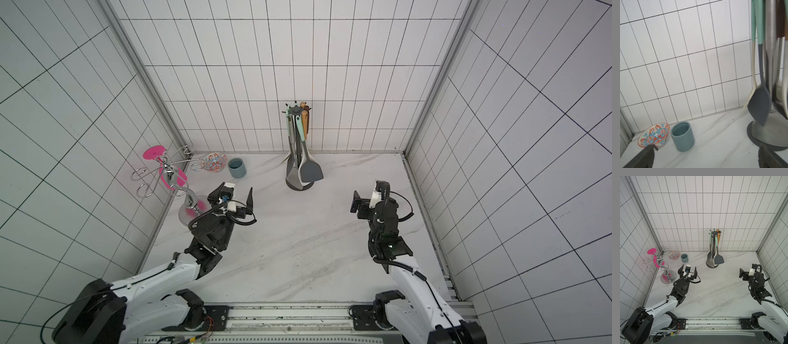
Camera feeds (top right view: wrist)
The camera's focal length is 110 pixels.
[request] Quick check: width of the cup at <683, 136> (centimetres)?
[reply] Maybe 7.2 cm.
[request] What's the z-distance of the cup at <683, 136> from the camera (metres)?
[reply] The camera is 0.360 m from the cup at <683, 136>.
